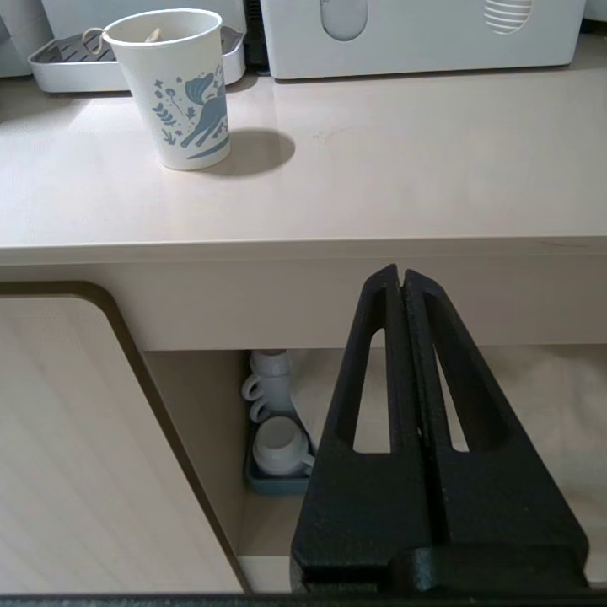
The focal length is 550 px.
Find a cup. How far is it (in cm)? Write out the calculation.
Pixel: (283, 458)
Endpoints: (269, 418), (290, 475)
Size in pixels = sqrt((290 - 269)**2 + (475 - 418)**2) = 61 px
Real size ~ 7.9 cm
Distance from the camera = focal length * real size / size in pixels = 550 * 7.9 / 61 = 71.2 cm
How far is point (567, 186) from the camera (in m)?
0.369
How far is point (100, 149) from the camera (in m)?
0.429
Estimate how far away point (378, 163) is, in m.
0.396
